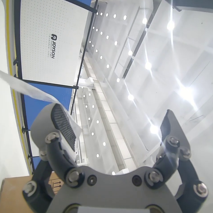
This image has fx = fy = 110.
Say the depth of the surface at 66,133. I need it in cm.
9.9 centimetres
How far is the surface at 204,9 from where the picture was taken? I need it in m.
0.221 metres
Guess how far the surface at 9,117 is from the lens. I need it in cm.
31.3 centimetres
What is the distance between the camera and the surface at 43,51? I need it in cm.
187.5 centimetres
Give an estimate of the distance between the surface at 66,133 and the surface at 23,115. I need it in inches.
126.8 inches
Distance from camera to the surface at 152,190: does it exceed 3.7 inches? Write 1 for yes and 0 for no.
0
